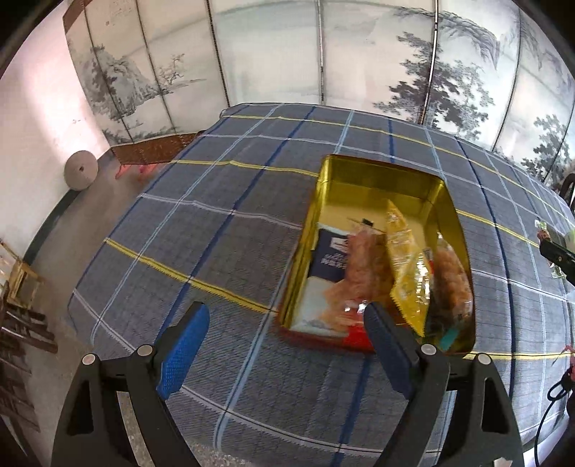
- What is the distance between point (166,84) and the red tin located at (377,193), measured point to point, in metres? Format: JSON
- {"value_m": 1.398}
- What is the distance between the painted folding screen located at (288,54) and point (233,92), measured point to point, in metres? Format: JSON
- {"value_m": 0.359}
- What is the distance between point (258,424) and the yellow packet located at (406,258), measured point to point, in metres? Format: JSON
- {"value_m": 0.181}
